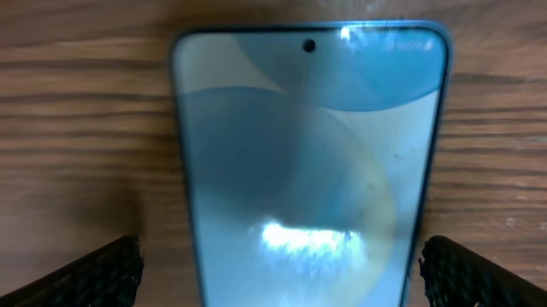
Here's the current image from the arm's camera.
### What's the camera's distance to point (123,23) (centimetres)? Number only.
7.9

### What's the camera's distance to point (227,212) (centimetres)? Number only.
9.8

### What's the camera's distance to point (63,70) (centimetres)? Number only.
8.3

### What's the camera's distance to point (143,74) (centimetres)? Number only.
8.4

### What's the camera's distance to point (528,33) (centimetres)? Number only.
7.9

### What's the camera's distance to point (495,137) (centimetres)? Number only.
8.9

